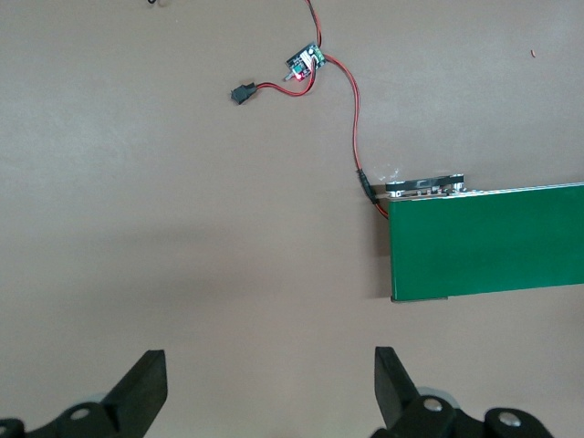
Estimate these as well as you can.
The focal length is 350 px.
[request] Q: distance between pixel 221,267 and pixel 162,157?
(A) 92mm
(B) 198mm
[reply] (B)
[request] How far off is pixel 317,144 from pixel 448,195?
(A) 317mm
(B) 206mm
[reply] (B)
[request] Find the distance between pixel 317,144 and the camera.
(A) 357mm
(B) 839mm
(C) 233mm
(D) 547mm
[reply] (D)
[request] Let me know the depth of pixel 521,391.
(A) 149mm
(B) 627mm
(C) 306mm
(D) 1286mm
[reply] (B)
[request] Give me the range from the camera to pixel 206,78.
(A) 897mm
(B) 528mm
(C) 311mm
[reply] (B)
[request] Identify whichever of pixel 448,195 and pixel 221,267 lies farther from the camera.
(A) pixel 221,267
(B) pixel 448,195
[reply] (A)
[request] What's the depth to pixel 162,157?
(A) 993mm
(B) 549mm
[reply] (B)
